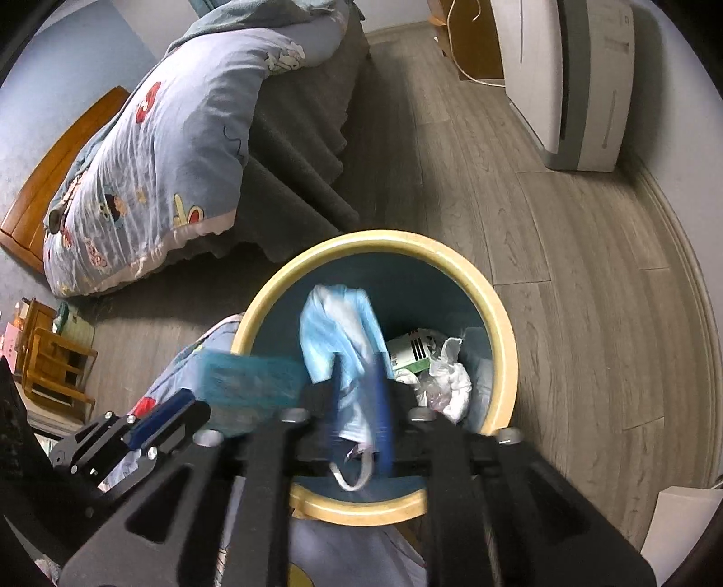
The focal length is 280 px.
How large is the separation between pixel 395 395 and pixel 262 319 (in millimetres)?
213

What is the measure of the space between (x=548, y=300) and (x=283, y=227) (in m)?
0.480

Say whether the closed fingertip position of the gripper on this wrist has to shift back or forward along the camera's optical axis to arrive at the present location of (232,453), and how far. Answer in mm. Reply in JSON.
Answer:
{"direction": "back", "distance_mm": 60}

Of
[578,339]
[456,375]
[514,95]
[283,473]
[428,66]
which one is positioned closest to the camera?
[283,473]

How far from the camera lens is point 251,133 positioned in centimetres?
31.4

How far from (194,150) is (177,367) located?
277mm

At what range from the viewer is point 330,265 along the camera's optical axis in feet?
0.930

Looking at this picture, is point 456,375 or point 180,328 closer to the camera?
point 456,375

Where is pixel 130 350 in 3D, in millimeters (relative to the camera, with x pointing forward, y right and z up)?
(800, -885, -212)

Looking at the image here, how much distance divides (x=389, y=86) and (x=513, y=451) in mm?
1337

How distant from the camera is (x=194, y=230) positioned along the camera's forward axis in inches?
10.24

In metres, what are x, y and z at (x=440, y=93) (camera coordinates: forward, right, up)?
(0.824, 0.317, 0.776)

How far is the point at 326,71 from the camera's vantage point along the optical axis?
0.548 metres

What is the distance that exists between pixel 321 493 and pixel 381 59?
1927 millimetres

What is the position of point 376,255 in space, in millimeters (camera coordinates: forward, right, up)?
(269, 18, 40)

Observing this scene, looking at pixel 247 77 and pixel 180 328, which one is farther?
pixel 180 328

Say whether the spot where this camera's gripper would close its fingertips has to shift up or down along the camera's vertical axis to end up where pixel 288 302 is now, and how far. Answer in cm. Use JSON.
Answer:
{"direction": "up", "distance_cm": 3.0}

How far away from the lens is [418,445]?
0.239 feet

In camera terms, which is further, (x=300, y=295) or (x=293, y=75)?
(x=293, y=75)

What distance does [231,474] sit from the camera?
66mm

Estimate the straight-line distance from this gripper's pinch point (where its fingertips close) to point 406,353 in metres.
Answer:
0.252

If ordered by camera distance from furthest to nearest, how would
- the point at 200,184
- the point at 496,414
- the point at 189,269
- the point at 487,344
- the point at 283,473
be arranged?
the point at 189,269, the point at 200,184, the point at 487,344, the point at 496,414, the point at 283,473

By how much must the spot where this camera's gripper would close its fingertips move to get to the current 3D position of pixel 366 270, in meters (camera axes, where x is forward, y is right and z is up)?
(0.161, 0.008, 0.063)

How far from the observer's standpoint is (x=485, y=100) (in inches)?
28.61

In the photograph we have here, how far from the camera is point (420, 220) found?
0.583 metres

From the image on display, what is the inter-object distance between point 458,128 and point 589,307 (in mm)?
631

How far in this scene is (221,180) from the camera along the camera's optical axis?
0.799 feet
